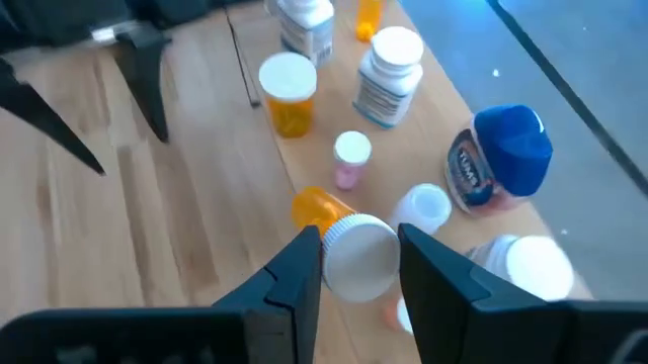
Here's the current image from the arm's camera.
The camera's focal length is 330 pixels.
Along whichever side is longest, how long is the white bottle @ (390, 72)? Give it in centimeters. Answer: 8.6 centimetres.
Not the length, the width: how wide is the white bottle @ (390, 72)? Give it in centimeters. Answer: 5.0 centimetres.
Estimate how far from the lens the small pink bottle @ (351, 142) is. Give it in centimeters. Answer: 24.1 centimetres.
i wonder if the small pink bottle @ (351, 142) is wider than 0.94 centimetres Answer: Yes.
